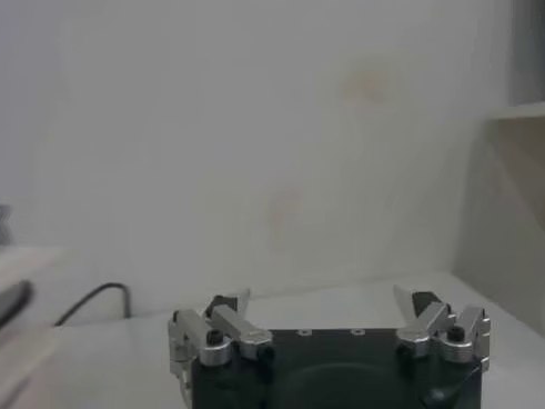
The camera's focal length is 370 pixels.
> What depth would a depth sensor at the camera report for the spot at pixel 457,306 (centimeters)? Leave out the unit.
48.5
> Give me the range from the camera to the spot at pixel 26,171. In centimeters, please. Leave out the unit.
54.8
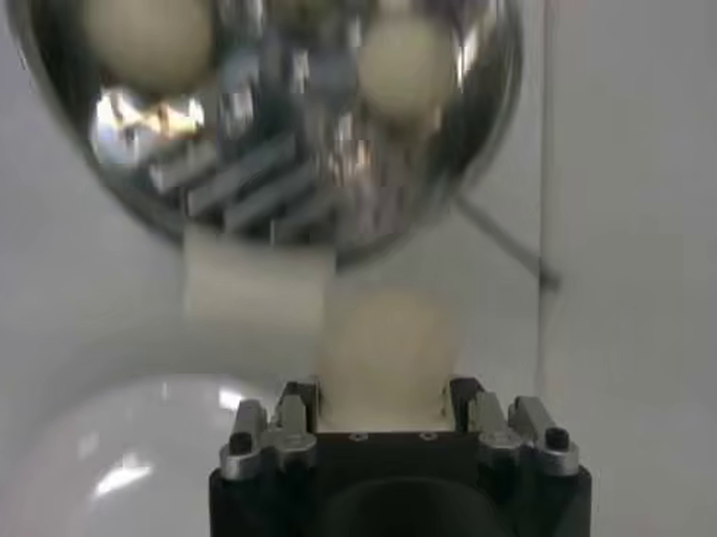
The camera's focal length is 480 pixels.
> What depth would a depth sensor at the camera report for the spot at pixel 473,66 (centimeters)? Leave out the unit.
34.1
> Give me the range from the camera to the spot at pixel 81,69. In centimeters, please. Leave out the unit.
31.1
